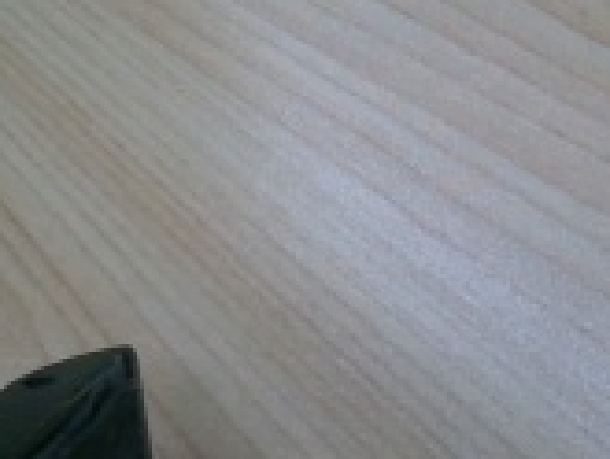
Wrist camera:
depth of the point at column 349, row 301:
108 mm.
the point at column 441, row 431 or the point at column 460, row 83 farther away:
The point at column 460, row 83.
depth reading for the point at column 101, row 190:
125 mm.
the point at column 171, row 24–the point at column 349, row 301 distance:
60 mm.
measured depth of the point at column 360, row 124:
124 mm.
